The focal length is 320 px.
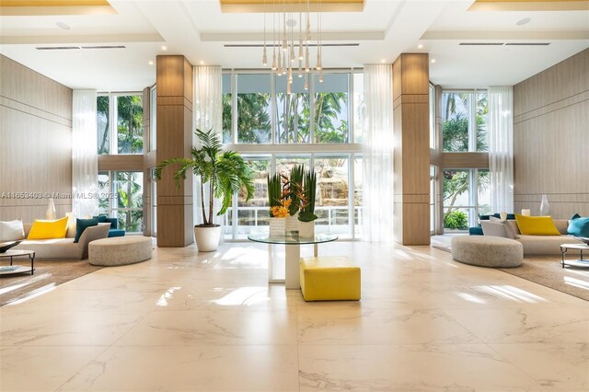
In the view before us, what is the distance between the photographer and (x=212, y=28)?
7.05 metres

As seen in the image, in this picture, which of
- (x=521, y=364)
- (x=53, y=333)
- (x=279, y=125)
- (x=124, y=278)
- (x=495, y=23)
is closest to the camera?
(x=521, y=364)

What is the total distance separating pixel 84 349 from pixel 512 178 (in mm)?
11637

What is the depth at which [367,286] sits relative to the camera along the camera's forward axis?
433 cm

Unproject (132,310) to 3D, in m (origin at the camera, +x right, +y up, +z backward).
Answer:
(-1.77, -1.26, -3.46)

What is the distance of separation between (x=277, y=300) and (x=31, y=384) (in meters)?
2.28

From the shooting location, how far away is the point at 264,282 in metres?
4.56

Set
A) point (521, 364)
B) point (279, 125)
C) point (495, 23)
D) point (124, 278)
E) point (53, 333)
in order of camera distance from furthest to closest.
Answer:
1. point (279, 125)
2. point (495, 23)
3. point (124, 278)
4. point (53, 333)
5. point (521, 364)

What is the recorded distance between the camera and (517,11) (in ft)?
21.0

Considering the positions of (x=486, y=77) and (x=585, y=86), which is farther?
(x=486, y=77)

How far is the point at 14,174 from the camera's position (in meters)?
8.02

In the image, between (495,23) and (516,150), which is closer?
(495,23)

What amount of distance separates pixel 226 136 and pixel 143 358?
7.23 metres

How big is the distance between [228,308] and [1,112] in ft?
27.2

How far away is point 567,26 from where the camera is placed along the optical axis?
6953 millimetres

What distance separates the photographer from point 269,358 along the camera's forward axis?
2406 mm

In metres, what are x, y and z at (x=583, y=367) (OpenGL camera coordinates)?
(2.06, -1.22, -2.25)

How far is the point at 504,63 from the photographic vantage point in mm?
8555

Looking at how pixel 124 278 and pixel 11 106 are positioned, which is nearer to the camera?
pixel 124 278

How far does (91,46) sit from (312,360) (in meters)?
8.47

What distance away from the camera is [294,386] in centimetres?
206

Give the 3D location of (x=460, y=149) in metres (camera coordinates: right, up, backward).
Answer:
(5.66, 1.58, -10.76)

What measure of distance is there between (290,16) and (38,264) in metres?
6.94
